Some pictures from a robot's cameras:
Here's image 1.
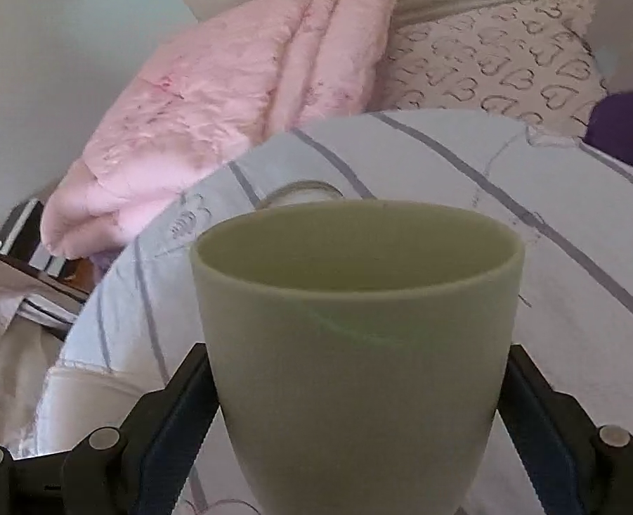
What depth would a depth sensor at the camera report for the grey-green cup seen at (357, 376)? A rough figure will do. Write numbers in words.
eight centimetres

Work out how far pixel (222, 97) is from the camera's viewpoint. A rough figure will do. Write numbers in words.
ninety-four centimetres

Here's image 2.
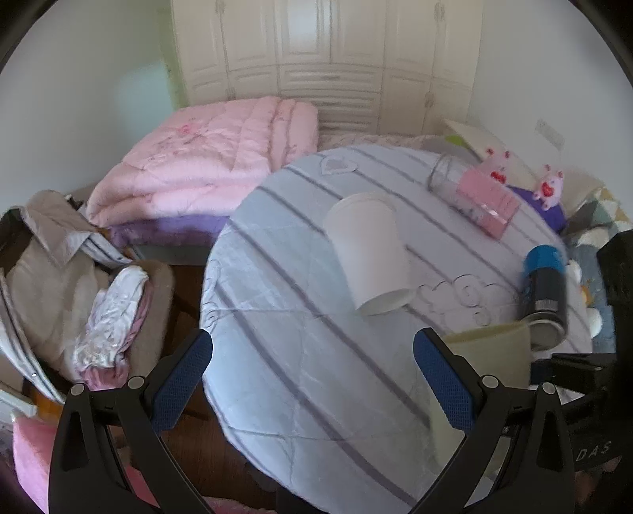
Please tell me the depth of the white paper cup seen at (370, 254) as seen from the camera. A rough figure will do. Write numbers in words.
nineteen centimetres

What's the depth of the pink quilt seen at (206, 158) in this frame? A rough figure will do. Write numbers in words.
seventy-two centimetres

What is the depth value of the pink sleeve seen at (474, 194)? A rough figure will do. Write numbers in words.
twenty-five centimetres

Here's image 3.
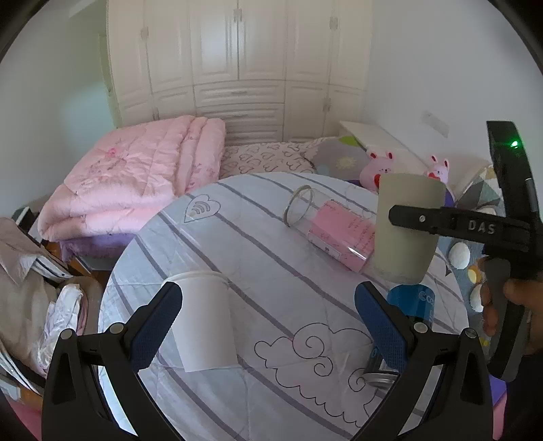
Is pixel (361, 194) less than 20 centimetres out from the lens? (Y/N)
N

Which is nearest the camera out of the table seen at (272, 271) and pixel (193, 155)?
the table seen at (272, 271)

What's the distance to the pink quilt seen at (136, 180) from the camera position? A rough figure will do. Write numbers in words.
seventy-one centimetres

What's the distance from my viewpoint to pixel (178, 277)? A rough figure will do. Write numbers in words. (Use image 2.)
one hundred seven centimetres

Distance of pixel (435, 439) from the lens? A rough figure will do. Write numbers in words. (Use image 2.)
thirteen centimetres

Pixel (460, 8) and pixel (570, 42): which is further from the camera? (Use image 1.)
pixel (460, 8)

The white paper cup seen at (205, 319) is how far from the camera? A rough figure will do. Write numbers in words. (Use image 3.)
seventeen centimetres

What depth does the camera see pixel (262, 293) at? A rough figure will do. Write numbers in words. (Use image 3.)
twenty-four centimetres

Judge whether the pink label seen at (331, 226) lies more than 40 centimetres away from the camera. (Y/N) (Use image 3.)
N

